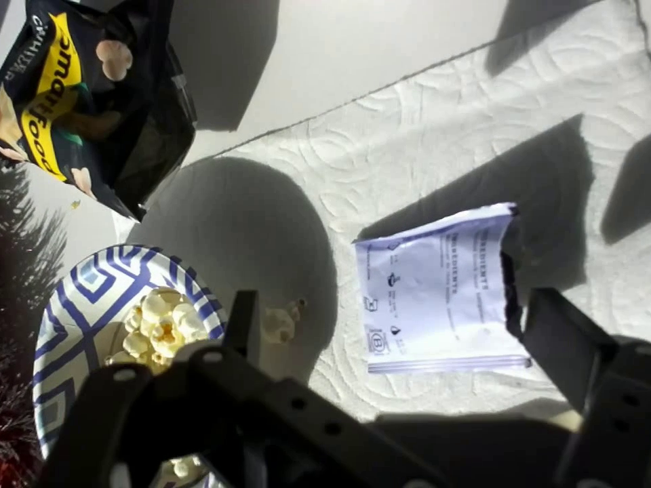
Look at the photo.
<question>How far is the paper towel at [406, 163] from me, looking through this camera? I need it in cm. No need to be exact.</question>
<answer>Somewhere near 23 cm.</answer>
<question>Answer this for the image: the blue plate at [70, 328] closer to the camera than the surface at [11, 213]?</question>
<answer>yes</answer>
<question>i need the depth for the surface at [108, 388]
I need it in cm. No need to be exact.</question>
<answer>The camera is 10 cm from the surface at [108, 388].</answer>
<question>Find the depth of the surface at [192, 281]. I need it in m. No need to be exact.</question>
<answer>About 0.24 m from the camera.</answer>
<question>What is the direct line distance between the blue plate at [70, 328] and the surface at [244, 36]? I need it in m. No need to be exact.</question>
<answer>roughly 0.20 m</answer>
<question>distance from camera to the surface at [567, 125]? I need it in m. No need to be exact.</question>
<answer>Approximately 0.20 m.</answer>
